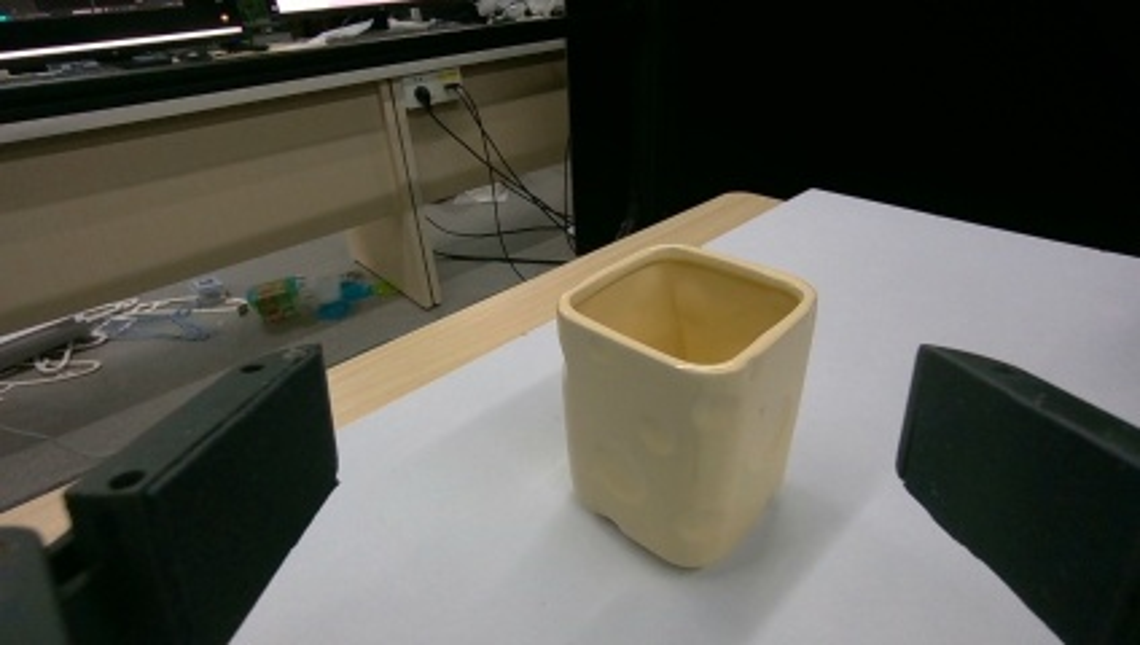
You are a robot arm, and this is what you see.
measured depth of the cup (centimeters) ... 19.1
the cup grip opening (centimeters) ... 9.4
